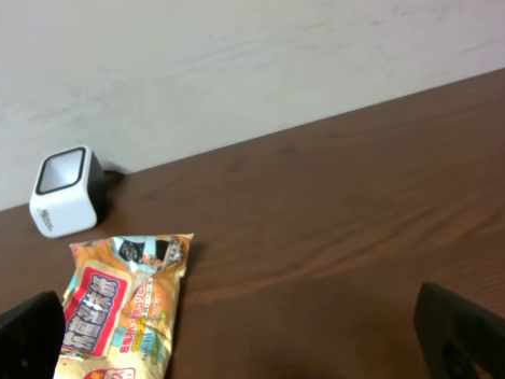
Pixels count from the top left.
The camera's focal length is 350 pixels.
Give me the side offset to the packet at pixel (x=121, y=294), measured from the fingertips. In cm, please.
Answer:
9.9 centimetres left
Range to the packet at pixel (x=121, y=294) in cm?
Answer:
31.0 centimetres
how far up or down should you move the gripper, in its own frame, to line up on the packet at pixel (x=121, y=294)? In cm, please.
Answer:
14.0 centimetres down
